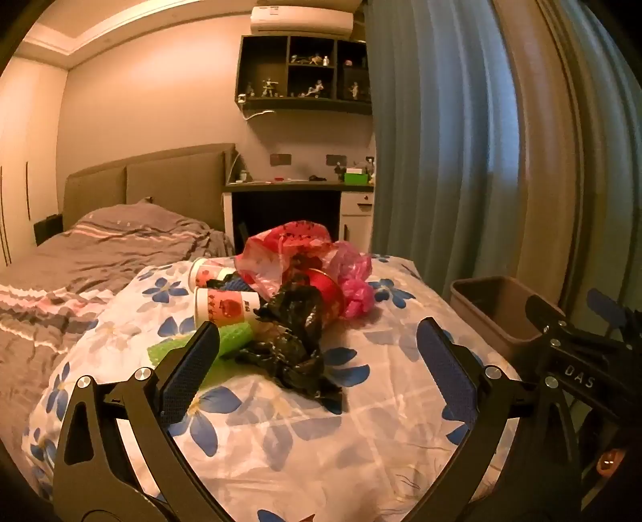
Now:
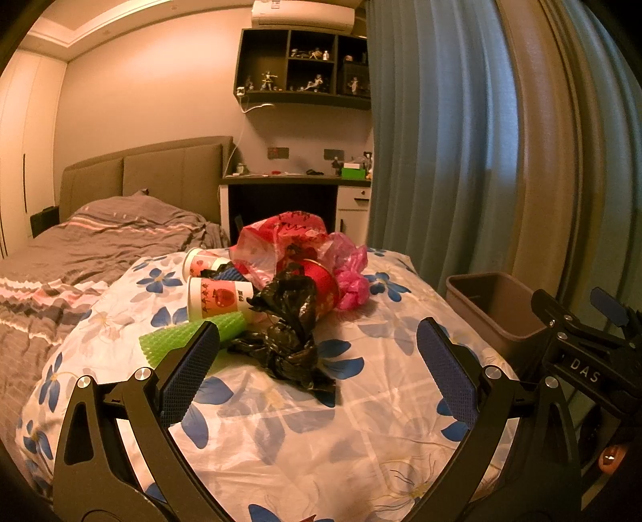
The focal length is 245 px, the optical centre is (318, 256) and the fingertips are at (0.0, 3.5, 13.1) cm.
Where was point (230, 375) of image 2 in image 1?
[238, 384]
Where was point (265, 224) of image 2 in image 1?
[270, 234]
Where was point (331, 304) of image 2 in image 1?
[337, 313]
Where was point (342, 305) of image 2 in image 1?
[347, 314]
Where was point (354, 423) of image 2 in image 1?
[360, 430]
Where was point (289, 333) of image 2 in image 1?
[296, 343]
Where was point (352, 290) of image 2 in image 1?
[357, 298]
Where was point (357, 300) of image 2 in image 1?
[362, 308]
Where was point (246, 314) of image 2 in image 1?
[253, 324]
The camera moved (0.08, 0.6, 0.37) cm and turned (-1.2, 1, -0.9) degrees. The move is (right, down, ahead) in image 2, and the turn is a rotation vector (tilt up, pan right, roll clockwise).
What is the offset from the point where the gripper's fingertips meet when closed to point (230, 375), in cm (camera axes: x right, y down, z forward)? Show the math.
Same point in image 1: (238, 384)
Lens distortion: too large to triangulate
Depth by eye ≈ 22.7 cm
Right of the camera ≈ -9.3 cm
Down from the camera ≈ 12.7 cm
From the fingertips = (right, down, depth) − fingertips = (-9.3, 12.7, 22.7) − (0.0, 3.5, 13.1) = (-9.3, 9.2, 9.6) cm
If I closed now, would that point be between the fingertips? no
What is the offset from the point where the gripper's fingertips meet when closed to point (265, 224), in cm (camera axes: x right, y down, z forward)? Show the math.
Same point in image 1: (270, 234)
Lens distortion: small
With the camera's turn undone = (270, 234) rotated by (1.2, -1, 0.9) degrees = (266, 228)
Parallax in y = 228 − 224 = 4 px, too small to triangulate
Depth by eye ≈ 33.0 cm
Right of the camera ≈ -7.3 cm
Down from the camera ≈ -4.3 cm
From the fingertips = (right, down, depth) − fingertips = (-7.3, -4.3, 33.0) − (0.0, 3.5, 13.1) = (-7.3, -7.8, 19.9) cm
If I closed now, would that point be between the fingertips? no
